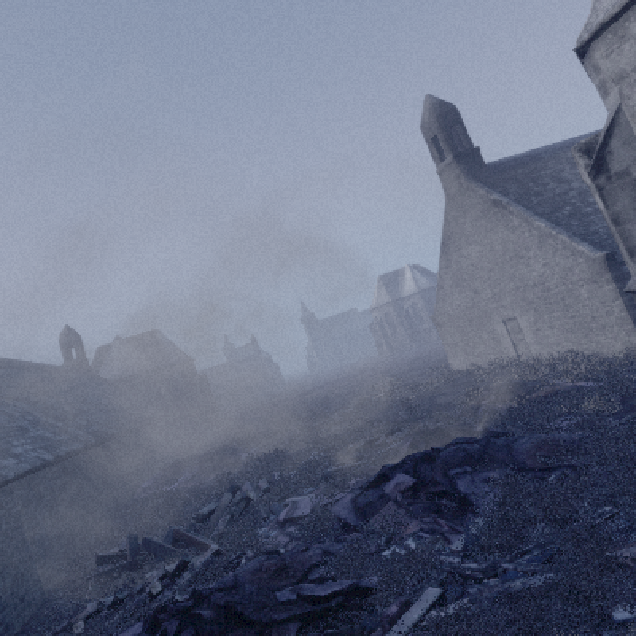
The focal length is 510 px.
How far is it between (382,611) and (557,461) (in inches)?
173

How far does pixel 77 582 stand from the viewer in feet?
33.1

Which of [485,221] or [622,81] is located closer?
[622,81]

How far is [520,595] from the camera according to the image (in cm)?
541

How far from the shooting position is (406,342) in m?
76.2

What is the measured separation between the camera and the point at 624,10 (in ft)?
33.2

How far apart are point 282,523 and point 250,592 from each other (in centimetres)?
473

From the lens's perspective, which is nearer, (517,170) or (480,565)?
(480,565)

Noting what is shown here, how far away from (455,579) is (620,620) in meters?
1.91

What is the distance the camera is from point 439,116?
77.4 feet

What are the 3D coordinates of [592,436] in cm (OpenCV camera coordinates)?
(457, 195, 926)

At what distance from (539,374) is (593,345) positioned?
11.1ft

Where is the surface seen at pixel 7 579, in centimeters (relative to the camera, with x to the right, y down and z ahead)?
(-627, 522, 1007)

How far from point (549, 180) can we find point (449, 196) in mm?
4271

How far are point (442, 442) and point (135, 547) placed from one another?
6942mm

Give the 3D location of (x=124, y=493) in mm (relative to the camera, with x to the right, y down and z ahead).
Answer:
(-8167, 7279, 21211)

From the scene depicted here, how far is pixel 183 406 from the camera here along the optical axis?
2091 inches

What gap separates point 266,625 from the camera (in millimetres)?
5909

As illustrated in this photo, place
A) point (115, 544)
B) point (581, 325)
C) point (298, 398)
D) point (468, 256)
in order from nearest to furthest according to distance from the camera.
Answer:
point (115, 544), point (581, 325), point (468, 256), point (298, 398)

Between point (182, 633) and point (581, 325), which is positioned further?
point (581, 325)

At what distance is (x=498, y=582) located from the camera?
5846 millimetres

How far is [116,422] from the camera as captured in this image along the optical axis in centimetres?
2524

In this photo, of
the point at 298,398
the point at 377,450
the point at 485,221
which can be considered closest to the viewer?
the point at 377,450
